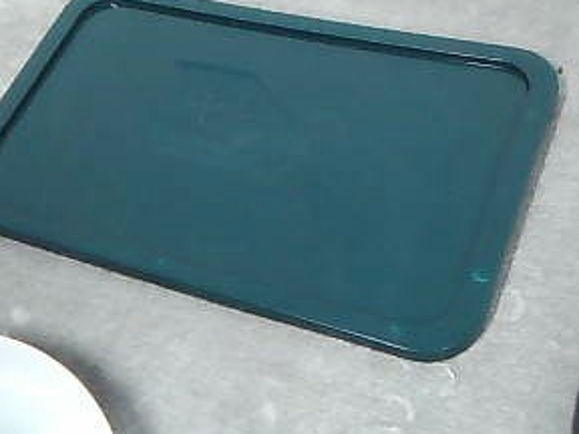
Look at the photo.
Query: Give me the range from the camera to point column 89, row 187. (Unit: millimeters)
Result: 428 mm
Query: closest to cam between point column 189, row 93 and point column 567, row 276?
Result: point column 567, row 276
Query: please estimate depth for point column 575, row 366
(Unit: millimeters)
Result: 351 mm
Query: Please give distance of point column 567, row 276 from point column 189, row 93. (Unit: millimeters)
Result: 200 mm
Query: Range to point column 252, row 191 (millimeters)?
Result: 413 mm
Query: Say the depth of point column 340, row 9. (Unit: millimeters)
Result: 473 mm
